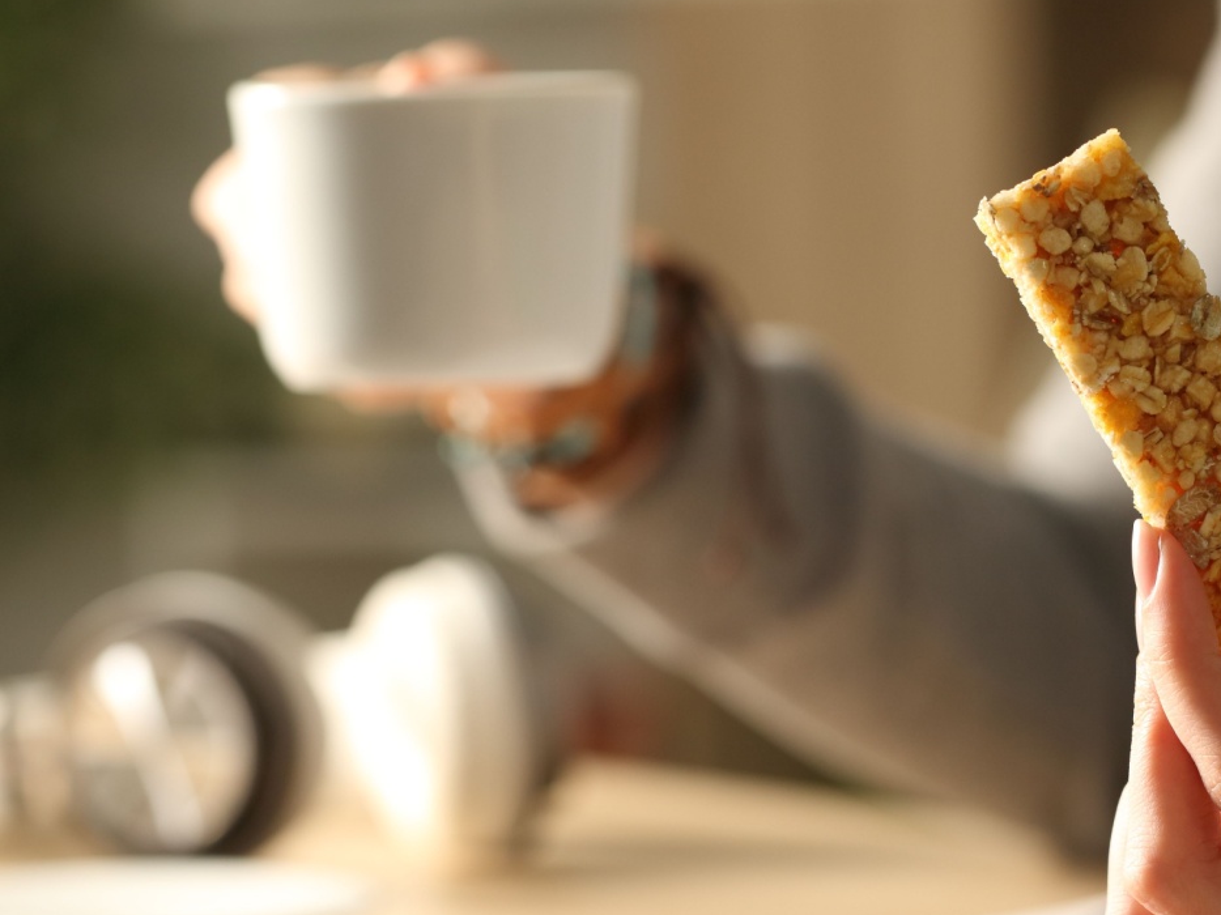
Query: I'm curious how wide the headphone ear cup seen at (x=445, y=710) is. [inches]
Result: Approximately 2.9 inches.
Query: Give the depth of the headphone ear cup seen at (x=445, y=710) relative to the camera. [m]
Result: Estimated at 0.901 meters.
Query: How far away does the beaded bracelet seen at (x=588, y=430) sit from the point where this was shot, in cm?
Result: Maybe 89.1 centimeters.
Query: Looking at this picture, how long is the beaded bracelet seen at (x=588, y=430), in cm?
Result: 7.3 centimeters.
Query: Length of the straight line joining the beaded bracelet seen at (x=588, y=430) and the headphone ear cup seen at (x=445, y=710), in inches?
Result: About 3.1 inches.
